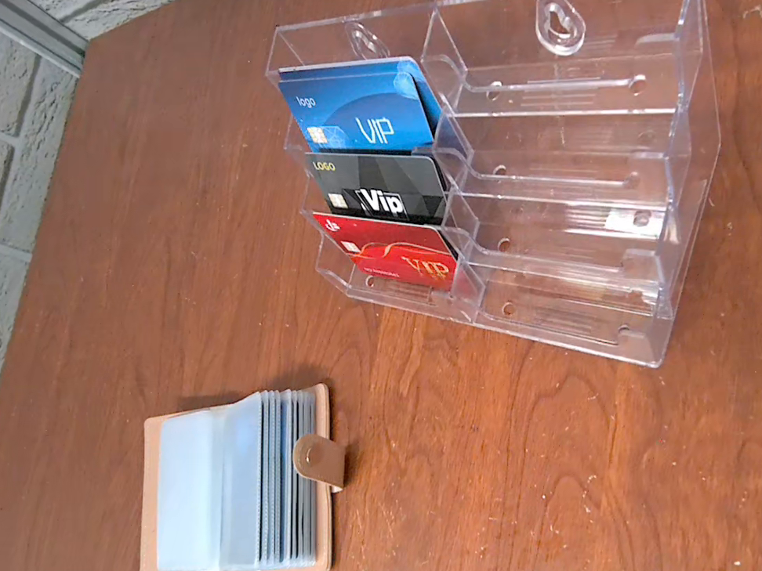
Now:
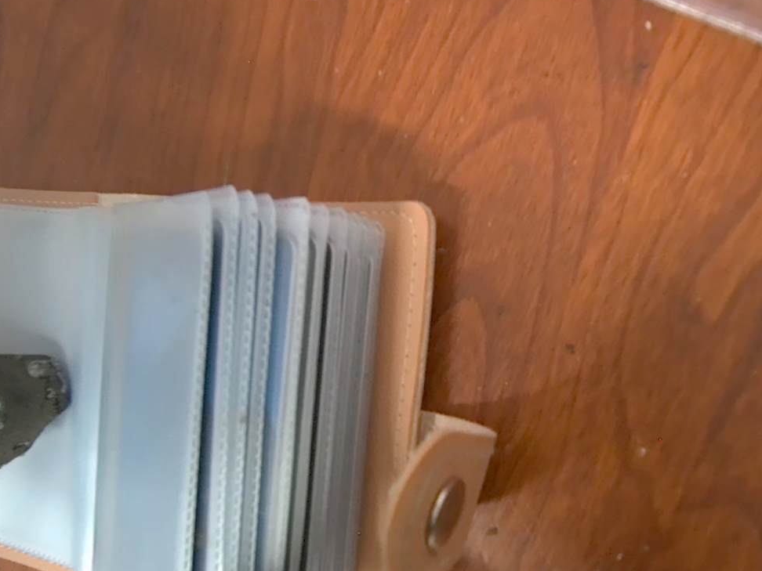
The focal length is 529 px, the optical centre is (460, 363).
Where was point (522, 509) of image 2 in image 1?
[363, 478]
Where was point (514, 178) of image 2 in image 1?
[348, 368]
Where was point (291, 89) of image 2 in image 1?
[283, 356]
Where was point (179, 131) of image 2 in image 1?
[248, 380]
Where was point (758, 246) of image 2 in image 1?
[412, 370]
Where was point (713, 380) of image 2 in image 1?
[407, 414]
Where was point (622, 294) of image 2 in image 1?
[381, 395]
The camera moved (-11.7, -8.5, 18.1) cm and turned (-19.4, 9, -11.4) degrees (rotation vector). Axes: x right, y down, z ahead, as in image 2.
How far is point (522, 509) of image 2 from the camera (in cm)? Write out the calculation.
Same point in image 1: (363, 478)
Lens distortion: small, but non-square pixels can throw off triangulation
Estimated depth ~ 11.0 cm
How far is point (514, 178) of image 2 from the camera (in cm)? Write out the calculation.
Same point in image 1: (348, 368)
Lens distortion: small, but non-square pixels can throw off triangulation
Estimated depth ~ 10.8 cm
